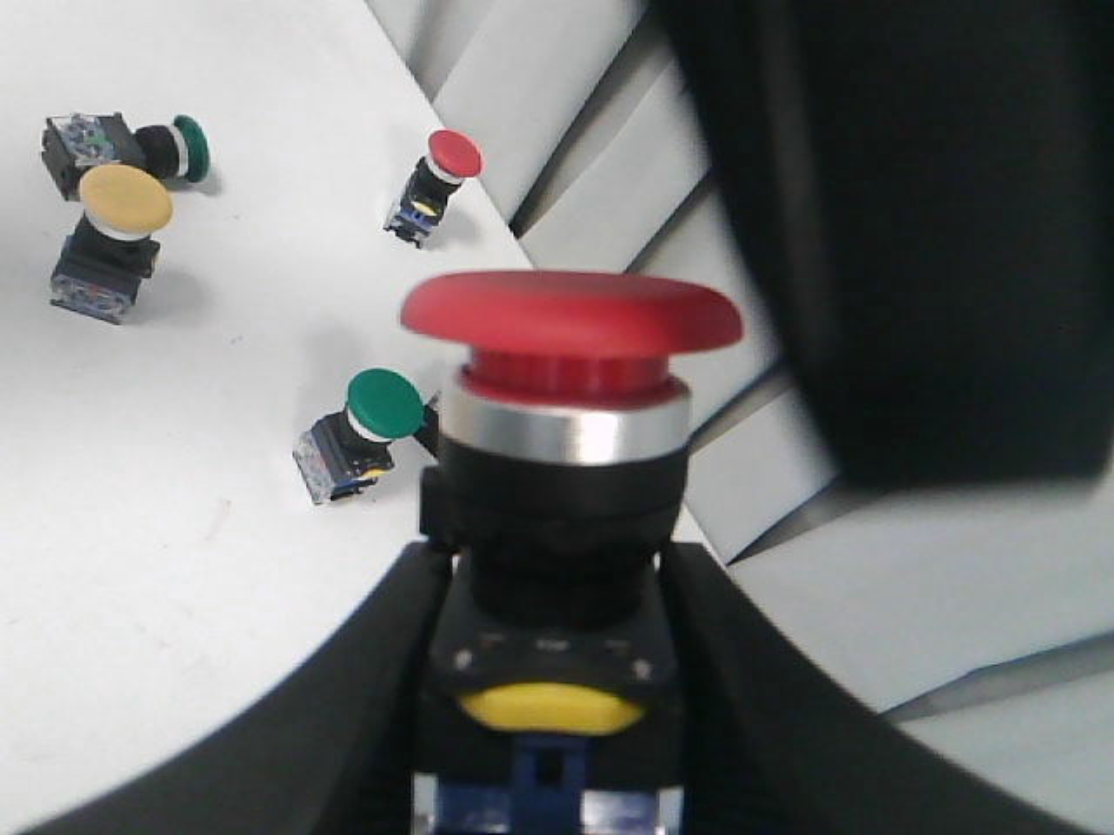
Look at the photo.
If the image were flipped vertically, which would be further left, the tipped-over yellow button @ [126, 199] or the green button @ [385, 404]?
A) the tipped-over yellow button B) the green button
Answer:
A)
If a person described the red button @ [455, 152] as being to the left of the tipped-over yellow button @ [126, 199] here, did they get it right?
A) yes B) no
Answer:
B)
